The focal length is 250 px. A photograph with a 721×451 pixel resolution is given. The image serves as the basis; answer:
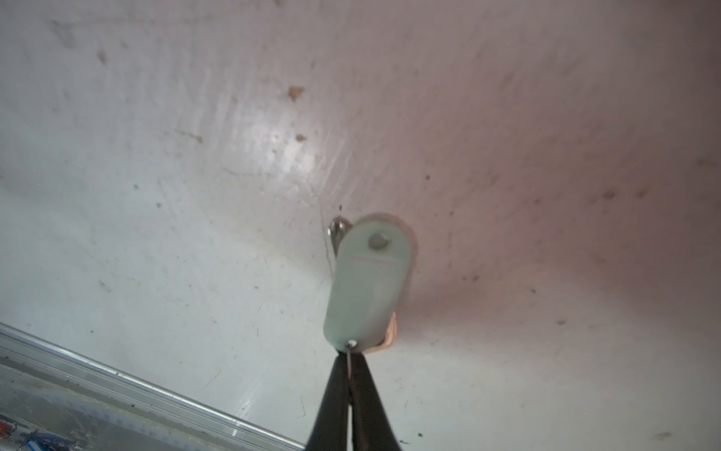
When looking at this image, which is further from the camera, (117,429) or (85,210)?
(117,429)

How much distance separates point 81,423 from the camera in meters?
0.27

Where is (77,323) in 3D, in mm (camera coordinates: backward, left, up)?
(-145, 154, -53)

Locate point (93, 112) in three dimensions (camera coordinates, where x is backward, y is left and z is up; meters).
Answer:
(-0.068, 0.068, 0.029)

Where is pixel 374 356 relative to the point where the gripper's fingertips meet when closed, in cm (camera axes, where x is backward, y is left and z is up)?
(-1.8, -1.4, -0.4)

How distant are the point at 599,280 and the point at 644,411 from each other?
0.263ft

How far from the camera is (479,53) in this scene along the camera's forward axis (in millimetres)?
48

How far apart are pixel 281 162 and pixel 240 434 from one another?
9.56 inches

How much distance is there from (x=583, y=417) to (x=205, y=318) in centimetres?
17.6

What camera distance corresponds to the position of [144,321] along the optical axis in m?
0.13

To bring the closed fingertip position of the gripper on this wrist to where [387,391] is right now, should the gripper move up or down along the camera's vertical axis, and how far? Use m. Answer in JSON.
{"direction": "down", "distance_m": 0.029}

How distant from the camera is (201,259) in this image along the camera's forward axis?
0.09 m

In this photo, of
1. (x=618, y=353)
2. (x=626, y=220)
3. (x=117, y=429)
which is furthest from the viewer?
(x=117, y=429)

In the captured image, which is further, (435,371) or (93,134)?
(435,371)

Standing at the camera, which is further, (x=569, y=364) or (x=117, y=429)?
(x=117, y=429)

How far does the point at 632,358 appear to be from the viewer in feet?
0.28

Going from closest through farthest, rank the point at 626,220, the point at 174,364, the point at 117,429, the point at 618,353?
the point at 626,220 → the point at 618,353 → the point at 174,364 → the point at 117,429

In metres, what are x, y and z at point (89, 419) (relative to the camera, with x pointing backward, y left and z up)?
(-0.253, 0.258, -0.183)

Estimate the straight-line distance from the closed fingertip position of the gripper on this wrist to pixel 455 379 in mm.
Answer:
54

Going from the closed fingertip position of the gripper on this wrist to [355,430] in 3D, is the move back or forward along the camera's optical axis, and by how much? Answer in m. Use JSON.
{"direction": "back", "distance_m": 0.033}

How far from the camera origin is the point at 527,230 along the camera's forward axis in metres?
0.07

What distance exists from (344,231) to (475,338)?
6.5 centimetres

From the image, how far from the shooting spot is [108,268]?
0.11m

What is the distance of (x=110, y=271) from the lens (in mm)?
109

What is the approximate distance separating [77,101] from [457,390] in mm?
168

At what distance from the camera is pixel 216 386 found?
6.40 inches

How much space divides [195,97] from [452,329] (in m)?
0.10
